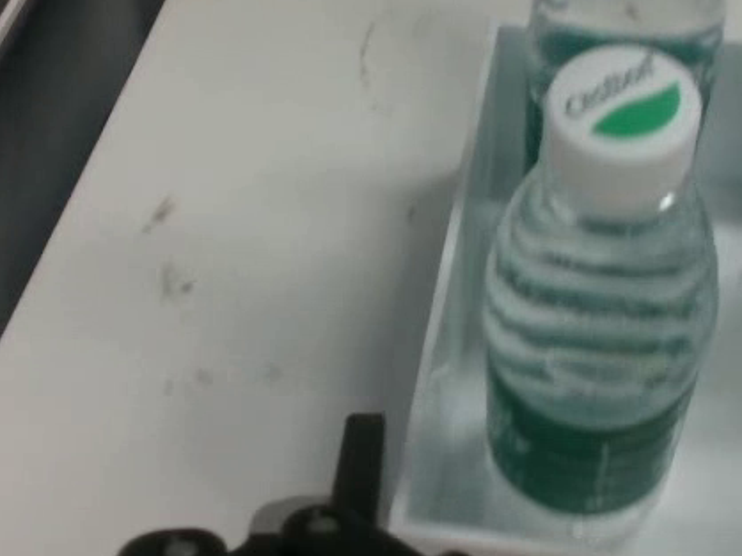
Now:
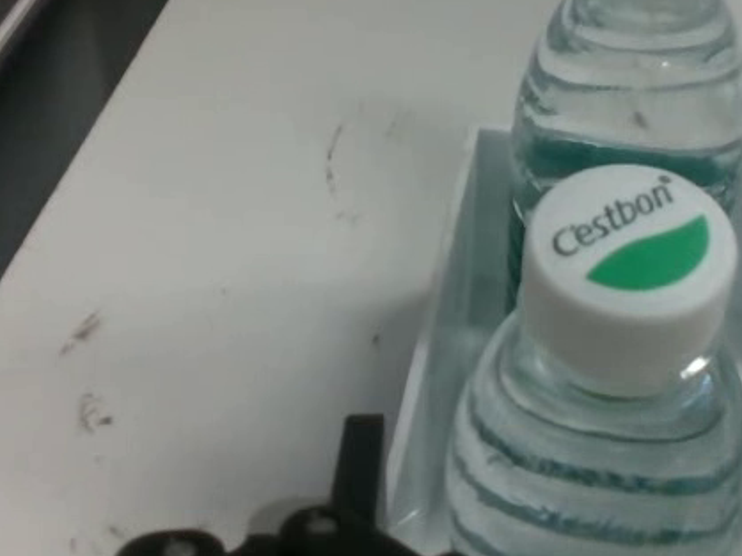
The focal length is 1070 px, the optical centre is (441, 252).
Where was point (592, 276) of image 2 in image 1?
[593, 130]
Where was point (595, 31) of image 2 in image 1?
out of view
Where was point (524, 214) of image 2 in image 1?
[540, 94]
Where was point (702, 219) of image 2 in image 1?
[676, 83]
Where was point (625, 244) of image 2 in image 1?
[618, 105]
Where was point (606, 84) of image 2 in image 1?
out of view
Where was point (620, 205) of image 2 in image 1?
[615, 77]
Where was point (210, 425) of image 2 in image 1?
[273, 288]
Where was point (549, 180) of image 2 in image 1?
[561, 62]
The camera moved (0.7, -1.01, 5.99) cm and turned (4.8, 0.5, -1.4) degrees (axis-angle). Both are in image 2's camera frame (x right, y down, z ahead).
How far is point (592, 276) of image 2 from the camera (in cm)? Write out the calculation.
Match in image 1: (593, 130)
Lens distortion: small
Corrected for the turn = (593, 130) rotated by (-4.8, -0.5, 1.4) degrees = (584, 224)
Parallax in y = 224 - 276 = -52 px
Pixels from centre = 224 - 252 = -28 px
Depth = (focal length · move down - pixels from centre · move ahead) / parallax = (1070 · (-1.01) - (-28) · 5.99) / (-52) = (-1080.7 - (-167.72)) / (-52) = -912.98 / (-52) = 17.6 cm
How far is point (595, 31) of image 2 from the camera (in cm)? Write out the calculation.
Match in image 1: out of view, so can't triangulate
Estimated depth ≈ 24.5 cm
